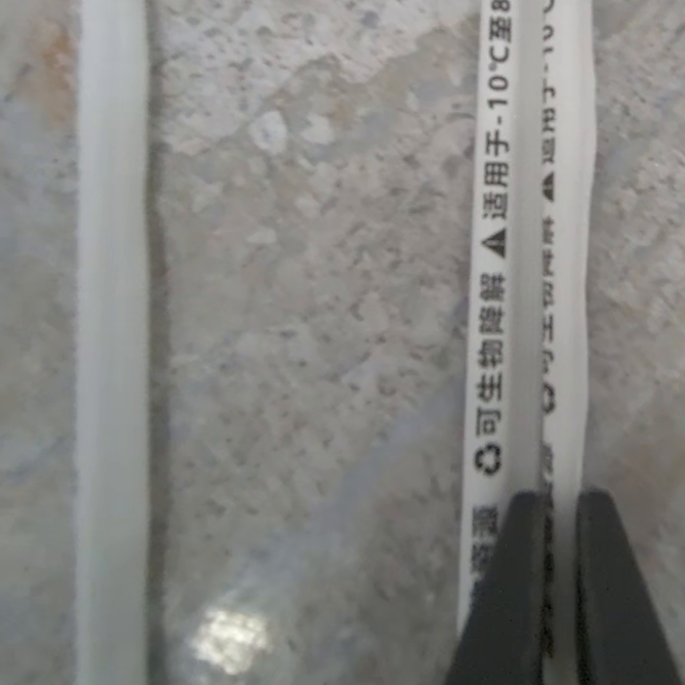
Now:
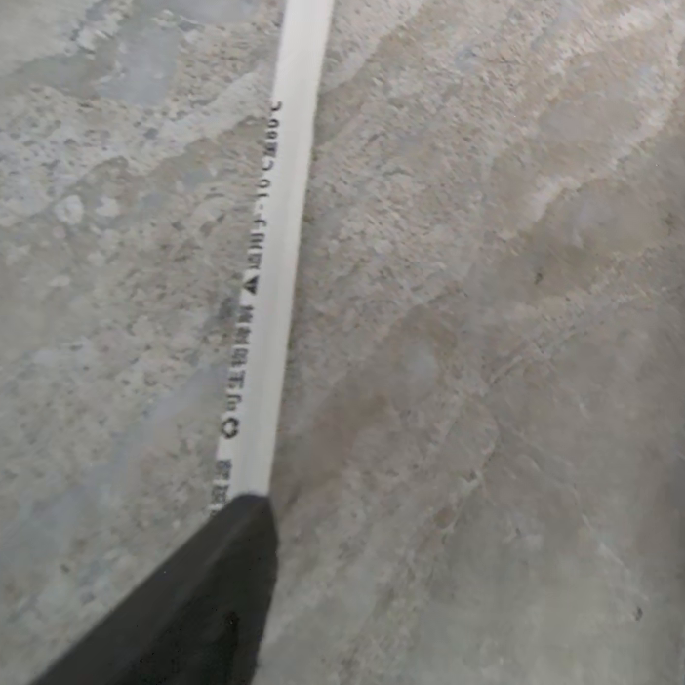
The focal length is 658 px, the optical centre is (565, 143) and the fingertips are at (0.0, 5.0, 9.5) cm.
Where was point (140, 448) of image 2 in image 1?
[376, 484]
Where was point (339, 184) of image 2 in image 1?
[633, 103]
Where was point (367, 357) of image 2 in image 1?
[683, 374]
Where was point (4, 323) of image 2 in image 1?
[196, 294]
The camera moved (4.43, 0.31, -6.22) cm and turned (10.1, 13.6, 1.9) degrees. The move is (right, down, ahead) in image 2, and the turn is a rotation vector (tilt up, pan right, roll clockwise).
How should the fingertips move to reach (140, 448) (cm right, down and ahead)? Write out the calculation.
Match in image 1: (376, 484)
Lens distortion: small
Corrected for the turn = (376, 484) rotated by (-10.1, -13.6, -1.9) degrees = (169, 711)
Shift in y = 711 − 448 = 263 px
Pixels from centre = 711 − 143 = 568 px
Depth = (focal length × move down − pixels from centre × move ahead) / shift = (658 × 0.31 − 568 × (-6.22)) / 263 = (203.98 − (-3532.96)) / 263 = 3736.94 / 263 = 14.2 cm
Right of the camera ≈ -9.2 cm
Down from the camera ≈ 6.2 cm
From the fingertips = (right, down, depth) − fingertips = (-9.2, 6.2, 14.2) − (0.0, 5.0, 9.5) = (-9.2, 1.2, 4.7) cm
Between the fingers? no
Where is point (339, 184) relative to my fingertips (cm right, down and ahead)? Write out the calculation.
Match in image 1: (633, 103)
Lens distortion: small
Corrected for the turn = (633, 103) rotated by (-10.1, -13.6, -1.9) degrees = (476, 220)
Shift in x = 476 − 339 = 137 px
Pixels from centre = 476 − 565 = -89 px
Depth = (focal length × move right − pixels from centre × move ahead) / shift = (658 × 4.43 − (-89) × (-6.22)) / 137 = (2914.94 − 553.58) / 137 = 2361.36 / 137 = 17.2 cm
Right of the camera = (x − centre x) × depth / focal length = (339 − 565) × 17.2 / 658 = -5.9 cm
Down from the camera = (y − centre y) × depth / focal length = (184 − 143) × 17.2 / 658 = 1.1 cm
From the fingertips = (right, down, depth) − fingertips = (-5.9, 1.1, 17.2) − (0.0, 5.0, 9.5) = (-5.9, -3.9, 7.7) cm
Between the fingers? no
